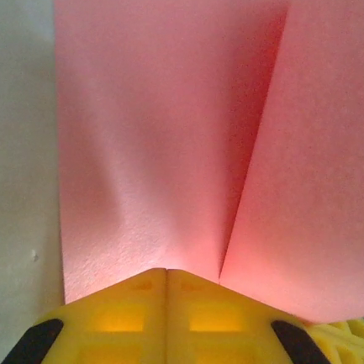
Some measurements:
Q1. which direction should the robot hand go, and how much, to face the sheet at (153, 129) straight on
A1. 0.003 m left, 0.046 m up.

